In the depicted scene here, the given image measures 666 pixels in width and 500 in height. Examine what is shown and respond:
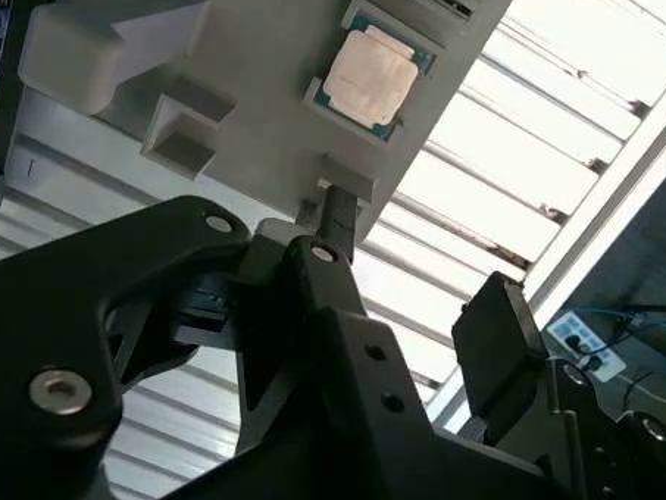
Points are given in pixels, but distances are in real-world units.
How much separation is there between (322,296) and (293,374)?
0.01 m

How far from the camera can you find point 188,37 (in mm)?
329

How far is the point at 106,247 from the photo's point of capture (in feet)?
0.30

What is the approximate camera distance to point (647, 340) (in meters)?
1.33

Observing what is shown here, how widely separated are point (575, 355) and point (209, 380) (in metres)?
1.15

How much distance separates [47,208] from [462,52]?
28.5 cm

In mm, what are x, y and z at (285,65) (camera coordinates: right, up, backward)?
(-26, 105, -342)

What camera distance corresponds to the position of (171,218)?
0.10 meters

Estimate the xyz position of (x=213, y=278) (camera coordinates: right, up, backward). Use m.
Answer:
(-0.021, -0.005, -0.106)

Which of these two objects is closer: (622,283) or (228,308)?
(228,308)

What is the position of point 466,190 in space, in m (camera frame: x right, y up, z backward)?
(0.086, 0.038, -0.370)

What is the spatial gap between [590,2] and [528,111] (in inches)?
2.58

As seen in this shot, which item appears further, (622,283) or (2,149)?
(622,283)

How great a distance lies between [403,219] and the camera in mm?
383

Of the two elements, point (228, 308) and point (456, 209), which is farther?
point (456, 209)

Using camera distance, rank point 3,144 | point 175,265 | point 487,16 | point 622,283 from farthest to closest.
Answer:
1. point 622,283
2. point 3,144
3. point 487,16
4. point 175,265

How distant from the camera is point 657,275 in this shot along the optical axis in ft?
4.20

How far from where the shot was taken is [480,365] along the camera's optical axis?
13.3 centimetres

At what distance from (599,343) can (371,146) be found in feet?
3.94

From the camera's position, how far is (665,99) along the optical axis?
1.089 feet

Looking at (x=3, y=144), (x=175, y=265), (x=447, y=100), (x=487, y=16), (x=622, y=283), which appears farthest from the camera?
(x=622, y=283)

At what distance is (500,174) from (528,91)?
0.05 m

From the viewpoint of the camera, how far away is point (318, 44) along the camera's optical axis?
33.5cm
